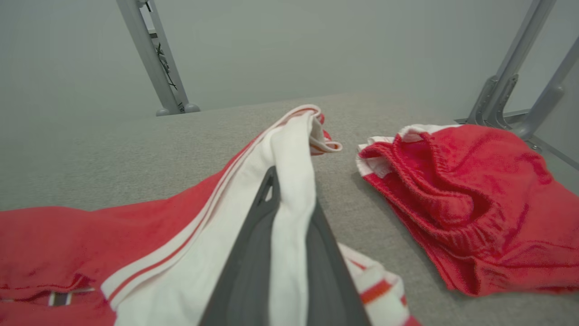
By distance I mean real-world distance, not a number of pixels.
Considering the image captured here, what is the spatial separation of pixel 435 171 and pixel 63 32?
72.2cm

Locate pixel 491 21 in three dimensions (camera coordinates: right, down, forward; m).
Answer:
(0.567, -0.382, 0.585)

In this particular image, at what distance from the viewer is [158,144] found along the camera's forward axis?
0.861 ft

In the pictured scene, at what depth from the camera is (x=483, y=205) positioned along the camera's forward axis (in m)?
0.13

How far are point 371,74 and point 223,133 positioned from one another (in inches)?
20.74

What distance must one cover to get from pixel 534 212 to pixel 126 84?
73.5cm

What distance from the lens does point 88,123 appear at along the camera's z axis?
0.59 metres

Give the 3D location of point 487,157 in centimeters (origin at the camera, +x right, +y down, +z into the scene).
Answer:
(17.1, -0.1, 18.4)

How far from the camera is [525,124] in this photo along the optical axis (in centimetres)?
67.5

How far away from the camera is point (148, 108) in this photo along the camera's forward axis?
59.6 centimetres

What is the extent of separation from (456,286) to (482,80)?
858 millimetres

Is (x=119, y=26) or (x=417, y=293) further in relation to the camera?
(x=119, y=26)

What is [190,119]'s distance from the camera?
32.5 centimetres

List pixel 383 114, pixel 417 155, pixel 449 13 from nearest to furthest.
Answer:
1. pixel 417 155
2. pixel 383 114
3. pixel 449 13

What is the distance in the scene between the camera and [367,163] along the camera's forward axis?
0.635 feet

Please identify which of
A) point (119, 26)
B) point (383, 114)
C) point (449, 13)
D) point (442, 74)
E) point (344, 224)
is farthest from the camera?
point (442, 74)

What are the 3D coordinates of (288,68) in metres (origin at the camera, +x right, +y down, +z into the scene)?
(0.004, -0.243, 0.597)

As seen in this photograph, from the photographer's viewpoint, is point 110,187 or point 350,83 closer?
point 110,187

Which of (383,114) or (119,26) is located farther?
(119,26)

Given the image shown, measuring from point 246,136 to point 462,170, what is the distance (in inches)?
8.39

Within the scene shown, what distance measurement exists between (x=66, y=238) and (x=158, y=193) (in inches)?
2.76

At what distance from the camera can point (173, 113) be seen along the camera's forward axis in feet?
2.02

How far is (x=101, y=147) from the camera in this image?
26.7 centimetres
